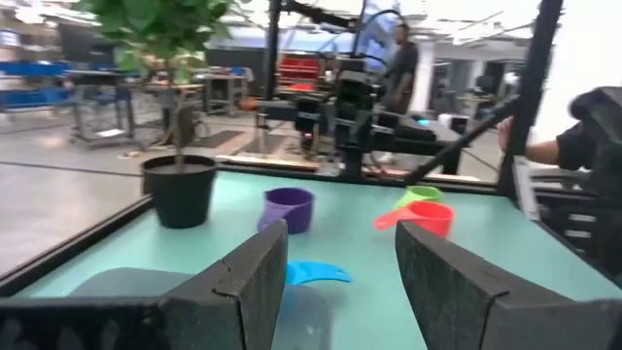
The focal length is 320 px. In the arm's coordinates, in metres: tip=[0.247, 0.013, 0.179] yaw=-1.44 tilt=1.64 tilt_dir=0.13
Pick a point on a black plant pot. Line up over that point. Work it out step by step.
Black plant pot: pixel (180, 191)
Spot straight below the gripper: below the picture
Error right in the picture ≈ -0.204 m
Error up in the picture ≈ 0.350 m
Picture right, in the arm's axes = (cos(yaw), sin(yaw)) = (cos(-1.44), sin(-1.44)) = (0.130, -0.991)
Picture up, in the arm's axes = (-sin(yaw), cos(yaw)) = (0.991, 0.130)
Move = error right · picture right + error up · picture up = -0.204 · (0.130, -0.991) + 0.350 · (0.991, 0.130) = (0.320, 0.248) m
New position = tip + move = (0.247, 0.013) + (0.320, 0.248) = (0.567, 0.261) m
Distance to move = √(0.320² + 0.248²) = 0.405 m
Already lined up (within 0.02 m)? 0.405 ≥ 0.02, so no
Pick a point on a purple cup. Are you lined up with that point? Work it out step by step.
Purple cup: pixel (298, 208)
Spot straight below the gripper: below the picture
Error right in the picture ≈ -0.024 m
Error up in the picture ≈ 0.361 m
Picture right, in the arm's axes = (cos(yaw), sin(yaw)) = (cos(-1.44), sin(-1.44)) = (0.130, -0.991)
Picture up, in the arm's axes = (-sin(yaw), cos(yaw)) = (0.991, 0.130)
Move = error right · picture right + error up · picture up = -0.024 · (0.130, -0.991) + 0.361 · (0.991, 0.130) = (0.355, 0.071) m
New position = tip + move = (0.247, 0.013) + (0.355, 0.071) = (0.602, 0.084) m
Distance to move = √(0.355² + 0.071²) = 0.362 m
Lined up (within 0.02 m)? 0.362 ≥ 0.02, so no
